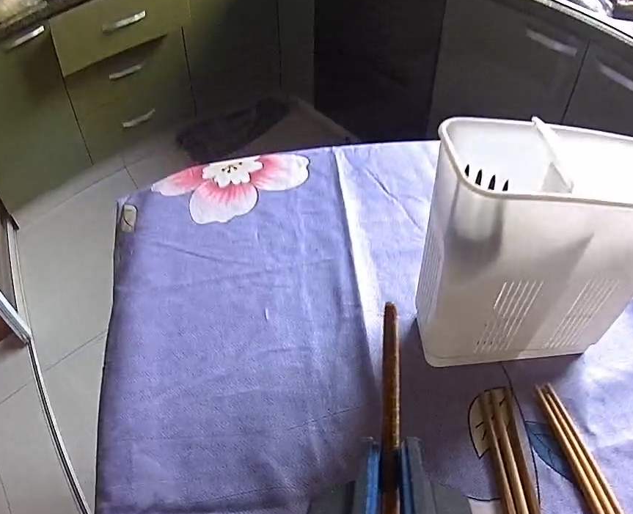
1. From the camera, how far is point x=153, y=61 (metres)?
1.521
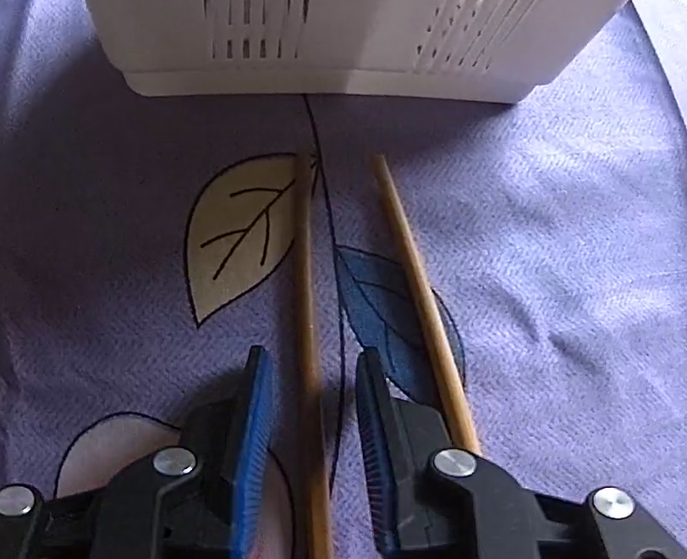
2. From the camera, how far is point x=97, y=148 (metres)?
0.134
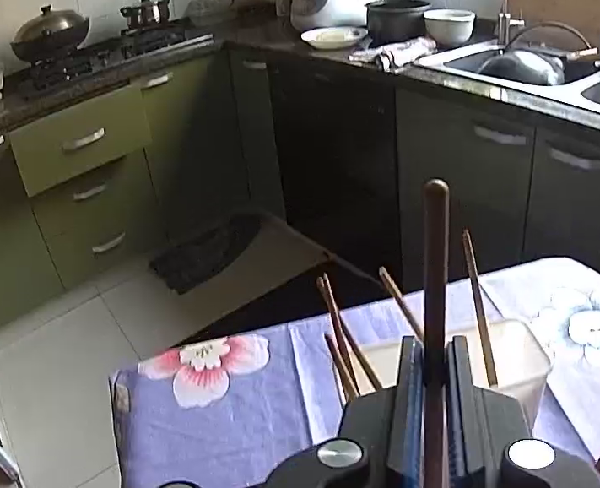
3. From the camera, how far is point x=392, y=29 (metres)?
1.412
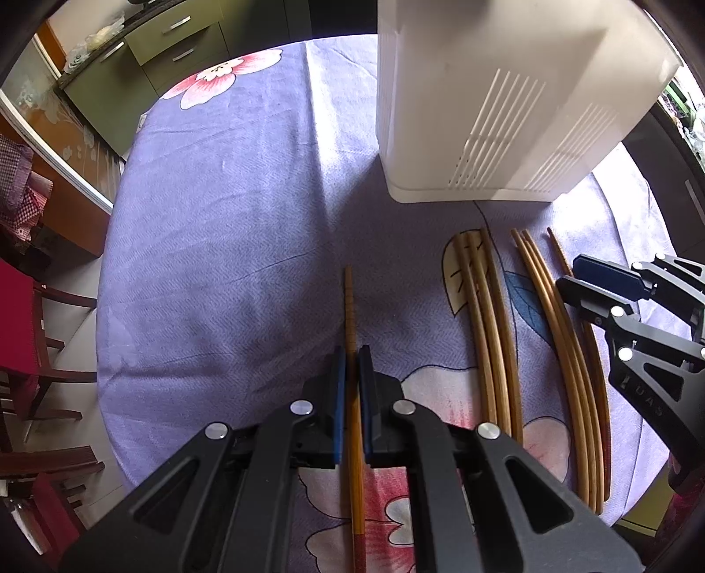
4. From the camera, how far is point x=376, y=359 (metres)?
0.128
